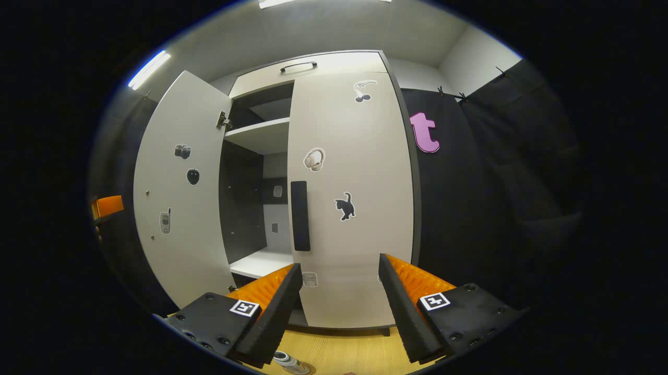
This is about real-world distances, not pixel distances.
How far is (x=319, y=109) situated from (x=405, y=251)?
38.4 centimetres

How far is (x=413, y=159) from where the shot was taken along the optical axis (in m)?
0.295

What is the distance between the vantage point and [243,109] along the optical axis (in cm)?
45.6

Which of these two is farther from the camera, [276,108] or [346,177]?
[276,108]

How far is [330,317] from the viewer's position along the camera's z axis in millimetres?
303

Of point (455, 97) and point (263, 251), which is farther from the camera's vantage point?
point (455, 97)

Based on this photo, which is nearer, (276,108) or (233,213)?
(233,213)

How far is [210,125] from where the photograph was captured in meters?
0.313

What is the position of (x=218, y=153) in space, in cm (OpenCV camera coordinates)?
(-31.9, -11.8, 36.7)

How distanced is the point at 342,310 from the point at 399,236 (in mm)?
246

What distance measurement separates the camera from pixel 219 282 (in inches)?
12.29

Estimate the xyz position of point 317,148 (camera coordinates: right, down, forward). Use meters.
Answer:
(-0.034, -0.096, 0.318)

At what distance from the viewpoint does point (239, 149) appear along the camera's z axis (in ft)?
1.591

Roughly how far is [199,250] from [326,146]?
40.3cm

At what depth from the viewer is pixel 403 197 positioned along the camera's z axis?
0.966ft

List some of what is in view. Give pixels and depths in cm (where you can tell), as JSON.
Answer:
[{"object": "handle", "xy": [300, 222], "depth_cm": 28.3}, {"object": "patterned label", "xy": [289, 361]}, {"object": "black cat sticker", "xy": [345, 205], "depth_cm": 30.5}]

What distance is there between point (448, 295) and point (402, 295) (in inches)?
1.17

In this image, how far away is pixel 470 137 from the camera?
0.738 m
